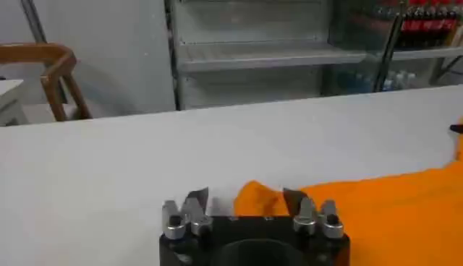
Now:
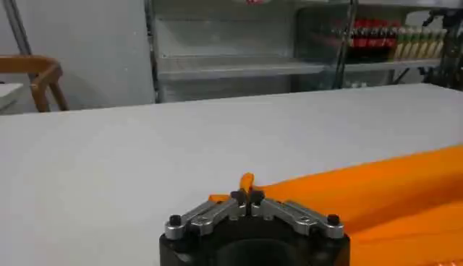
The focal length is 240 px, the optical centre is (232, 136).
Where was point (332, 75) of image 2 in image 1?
[375, 64]
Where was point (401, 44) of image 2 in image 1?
[462, 26]
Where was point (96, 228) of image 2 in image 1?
out of view
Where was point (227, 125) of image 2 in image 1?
[275, 148]
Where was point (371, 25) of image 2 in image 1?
[427, 4]
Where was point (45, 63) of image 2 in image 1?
[58, 52]
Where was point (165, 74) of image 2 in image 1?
[185, 64]
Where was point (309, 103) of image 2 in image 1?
[377, 111]
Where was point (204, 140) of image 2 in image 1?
[247, 177]
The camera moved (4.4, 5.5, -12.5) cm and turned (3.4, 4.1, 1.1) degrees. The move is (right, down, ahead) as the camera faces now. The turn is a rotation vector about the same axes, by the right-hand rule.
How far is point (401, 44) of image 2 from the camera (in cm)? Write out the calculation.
Same point in image 1: (462, 26)
Lens distortion: small
With the camera's turn undone = (462, 26) rotated by (-3.4, -4.1, -1.1) degrees = (424, 45)
Disparity in x = 424 - 401 = 23 px
Pixels from centre = 424 - 232 = 192 px
Depth = (focal length × move right - pixels from centre × move ahead) / disparity = (240 × 4.4 - 192 × (-12.5)) / 23 = (1056 - (-2400)) / 23 = 3456 / 23 = 150.3 cm
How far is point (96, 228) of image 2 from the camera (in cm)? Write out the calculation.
Same point in image 1: out of view, so can't triangulate
Depth by eye ≈ 22.6 cm
